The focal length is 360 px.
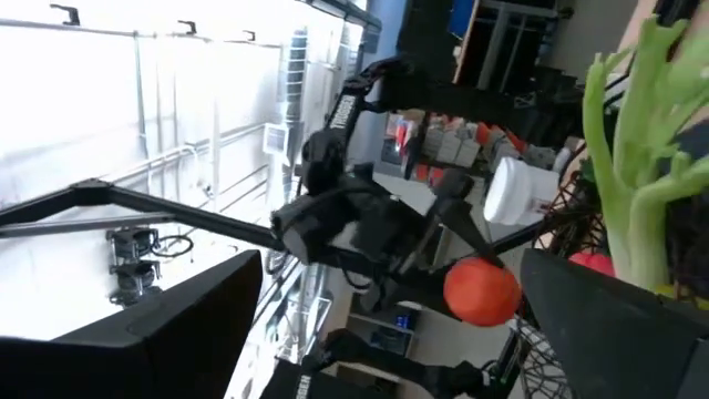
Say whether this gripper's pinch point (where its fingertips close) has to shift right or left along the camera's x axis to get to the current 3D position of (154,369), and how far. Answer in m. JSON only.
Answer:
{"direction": "left", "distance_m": 0.044}

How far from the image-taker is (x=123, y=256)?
2481 mm

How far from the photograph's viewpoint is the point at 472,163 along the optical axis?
102.03 inches

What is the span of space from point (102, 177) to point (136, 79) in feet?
2.310

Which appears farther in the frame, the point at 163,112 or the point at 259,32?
the point at 259,32

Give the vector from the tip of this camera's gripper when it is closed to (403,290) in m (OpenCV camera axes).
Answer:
(0.039, 0.074, 0.262)

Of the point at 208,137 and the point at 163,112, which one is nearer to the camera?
the point at 163,112

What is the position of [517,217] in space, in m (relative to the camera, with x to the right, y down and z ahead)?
(1.032, 0.102, 2.276)

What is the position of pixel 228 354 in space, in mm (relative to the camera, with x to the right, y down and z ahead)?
(-30, 36, 85)

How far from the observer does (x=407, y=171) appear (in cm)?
270.9

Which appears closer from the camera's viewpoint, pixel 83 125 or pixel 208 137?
pixel 83 125

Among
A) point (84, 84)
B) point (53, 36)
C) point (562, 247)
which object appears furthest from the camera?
point (84, 84)

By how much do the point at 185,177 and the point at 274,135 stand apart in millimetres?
1294

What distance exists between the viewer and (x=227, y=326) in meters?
0.084

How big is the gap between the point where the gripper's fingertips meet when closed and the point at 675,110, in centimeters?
26.6

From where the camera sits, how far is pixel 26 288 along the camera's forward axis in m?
1.993

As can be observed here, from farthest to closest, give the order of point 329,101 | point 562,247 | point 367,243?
point 329,101 → point 562,247 → point 367,243

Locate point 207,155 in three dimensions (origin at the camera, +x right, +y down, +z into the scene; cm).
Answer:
(-138.2, -42.9, 333.3)

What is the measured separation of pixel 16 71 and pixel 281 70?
248.1 cm

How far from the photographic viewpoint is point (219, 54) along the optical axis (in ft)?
10.137

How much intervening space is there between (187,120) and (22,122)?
49.07 inches

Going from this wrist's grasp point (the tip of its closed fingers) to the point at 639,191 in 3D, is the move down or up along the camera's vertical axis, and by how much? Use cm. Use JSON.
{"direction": "up", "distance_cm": 2.6}

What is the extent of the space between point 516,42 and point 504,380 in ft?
12.414

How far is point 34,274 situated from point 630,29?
2.800m

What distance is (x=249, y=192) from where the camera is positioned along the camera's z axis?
13.591ft

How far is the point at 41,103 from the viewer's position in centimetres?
188.2

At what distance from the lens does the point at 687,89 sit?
0.237 m
